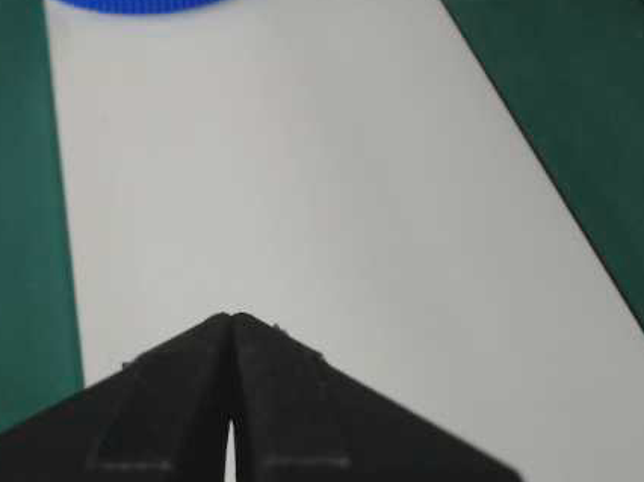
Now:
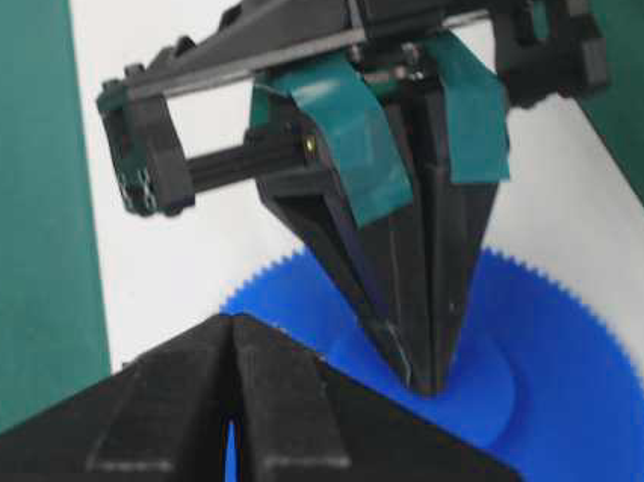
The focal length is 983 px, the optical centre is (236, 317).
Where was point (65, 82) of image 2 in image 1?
[43, 146]
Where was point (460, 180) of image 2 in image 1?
moved
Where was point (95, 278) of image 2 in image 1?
[73, 345]
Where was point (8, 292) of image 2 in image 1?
out of view
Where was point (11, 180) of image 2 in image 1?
out of view
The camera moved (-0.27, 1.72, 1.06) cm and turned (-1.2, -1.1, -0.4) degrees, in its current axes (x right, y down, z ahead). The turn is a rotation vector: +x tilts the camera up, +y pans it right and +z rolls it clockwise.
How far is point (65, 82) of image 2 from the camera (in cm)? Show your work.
Match in image 1: (43, 146)
Lens distortion: small
Corrected for the turn = (43, 146) rotated by (1.2, 1.1, 0.4) degrees = (63, 124)
Shift in y = 124 − 82 = 42 px
Pixels from centre = 124 − 317 = -193 px
Depth = (focal length × move down − pixels from centre × move ahead) / shift = (983 × 1.72 − (-193) × 1.06) / 42 = (1690.76 − (-204.58)) / 42 = 1895.34 / 42 = 45.1 cm
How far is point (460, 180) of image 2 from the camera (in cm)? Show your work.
Match in image 1: it moved, so can't triangulate
Estimated depth ≈ 24.4 cm
